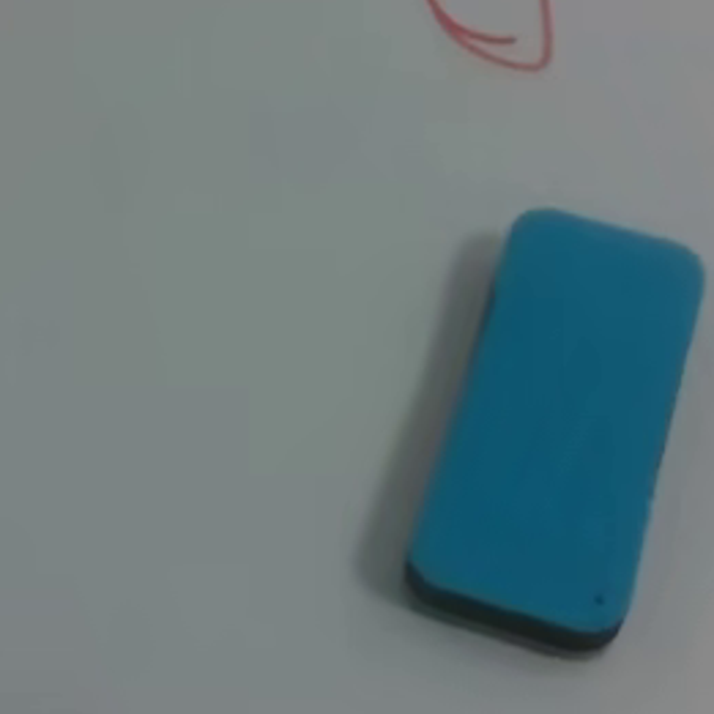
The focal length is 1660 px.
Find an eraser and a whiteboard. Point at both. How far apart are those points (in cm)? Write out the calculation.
Eraser: pixel (526, 548), depth ≈ 38.3 cm
Whiteboard: pixel (4, 220), depth ≈ 43.5 cm
Offset across the image ≈ 15.0 cm
Depth offset = 43.5 - 38.3 = 5.2 cm
Straight-line distance = √(offset across the image² + depth offset²) = √(15.0² + 5.2²) = 15.9 cm
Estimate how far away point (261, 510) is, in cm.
40.0
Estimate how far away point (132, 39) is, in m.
0.462
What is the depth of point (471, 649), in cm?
38.6
